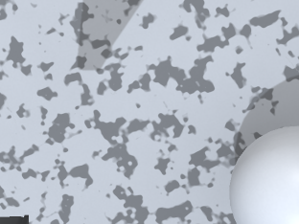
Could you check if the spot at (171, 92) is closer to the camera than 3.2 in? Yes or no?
No.
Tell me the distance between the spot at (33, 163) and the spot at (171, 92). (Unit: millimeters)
Approximately 54 mm.
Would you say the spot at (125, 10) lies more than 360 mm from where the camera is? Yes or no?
No.
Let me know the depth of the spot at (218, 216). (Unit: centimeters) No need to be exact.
Approximately 19 cm.
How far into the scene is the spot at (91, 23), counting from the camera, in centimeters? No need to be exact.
Approximately 17 cm.
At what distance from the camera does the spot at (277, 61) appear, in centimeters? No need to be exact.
Approximately 18 cm.
